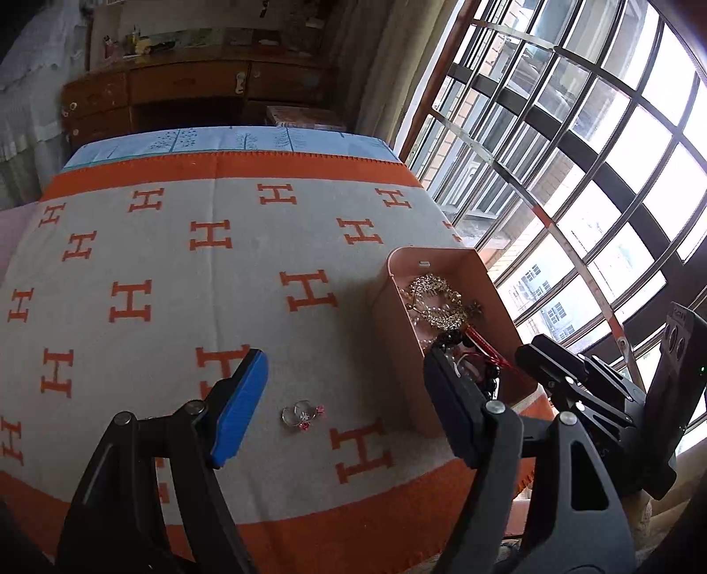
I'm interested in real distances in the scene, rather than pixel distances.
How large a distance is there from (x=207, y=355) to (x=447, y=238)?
33.9cm

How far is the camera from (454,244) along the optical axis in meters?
0.372

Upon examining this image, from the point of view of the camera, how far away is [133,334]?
173 millimetres

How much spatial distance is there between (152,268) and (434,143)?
3.013 feet

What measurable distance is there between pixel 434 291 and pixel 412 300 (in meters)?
0.035

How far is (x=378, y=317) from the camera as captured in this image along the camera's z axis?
0.253 metres

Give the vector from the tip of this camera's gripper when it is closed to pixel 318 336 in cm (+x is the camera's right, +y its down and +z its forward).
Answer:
(-2.3, 1.7, 9.7)

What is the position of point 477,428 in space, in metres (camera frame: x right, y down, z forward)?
(0.039, 0.046, 0.065)

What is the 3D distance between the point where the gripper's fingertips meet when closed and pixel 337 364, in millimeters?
95

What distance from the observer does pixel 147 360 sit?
166 mm

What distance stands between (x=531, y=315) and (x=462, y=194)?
1.510 feet

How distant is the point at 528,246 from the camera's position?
542 mm

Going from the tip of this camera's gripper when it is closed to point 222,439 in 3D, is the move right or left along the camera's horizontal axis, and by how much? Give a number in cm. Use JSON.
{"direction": "left", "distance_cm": 3.7}

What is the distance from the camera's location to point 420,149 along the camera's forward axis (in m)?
0.885

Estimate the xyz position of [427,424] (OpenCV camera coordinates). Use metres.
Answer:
(0.064, 0.118, 0.185)

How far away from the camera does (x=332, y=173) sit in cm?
39.5

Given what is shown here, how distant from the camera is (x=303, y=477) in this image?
0.501ft

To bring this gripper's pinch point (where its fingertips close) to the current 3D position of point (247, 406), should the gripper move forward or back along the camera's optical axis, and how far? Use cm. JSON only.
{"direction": "back", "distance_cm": 4.4}

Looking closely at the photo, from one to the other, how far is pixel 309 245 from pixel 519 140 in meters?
0.624

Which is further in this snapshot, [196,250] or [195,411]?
[196,250]

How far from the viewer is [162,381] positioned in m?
0.162

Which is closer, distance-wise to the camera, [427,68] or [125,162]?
[125,162]

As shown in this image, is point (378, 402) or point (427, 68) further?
point (427, 68)

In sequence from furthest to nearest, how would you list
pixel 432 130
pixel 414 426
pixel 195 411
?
1. pixel 432 130
2. pixel 414 426
3. pixel 195 411

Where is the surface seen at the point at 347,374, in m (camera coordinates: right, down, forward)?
(0.001, 0.081, 0.214)

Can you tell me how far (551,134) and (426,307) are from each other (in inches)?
22.49

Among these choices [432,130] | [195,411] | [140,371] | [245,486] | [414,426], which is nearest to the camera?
[195,411]
